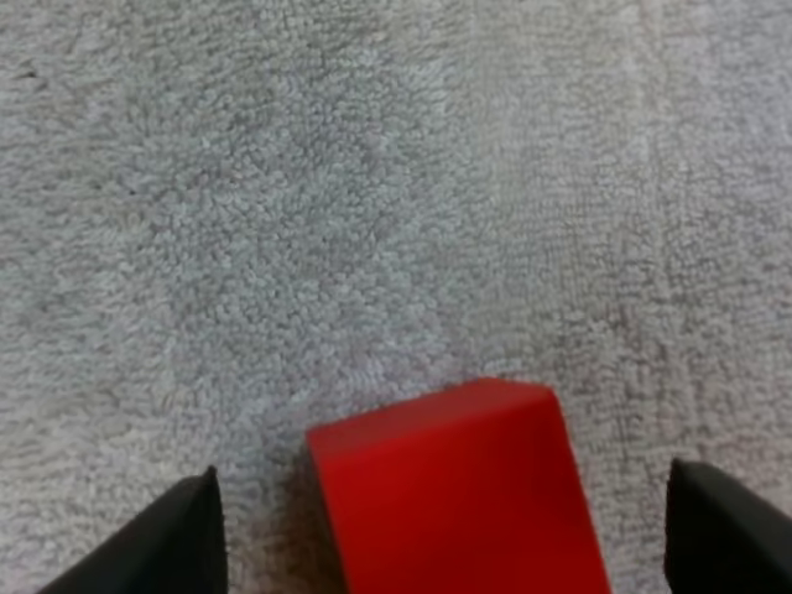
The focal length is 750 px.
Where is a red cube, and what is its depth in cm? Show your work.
Pixel: (452, 489)
Opposite edges: (335, 543), (576, 477)
Size in pixels = sqrt((576 - 335)**2 + (543 - 477)**2) = 250 px
Actual size ~ 4.0 cm
Distance from the camera = focal length * actual size / size in pixels = 750 * 4.0 / 250 = 12.0 cm
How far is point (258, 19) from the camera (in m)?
0.15
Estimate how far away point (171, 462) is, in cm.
14.7
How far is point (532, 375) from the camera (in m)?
0.16
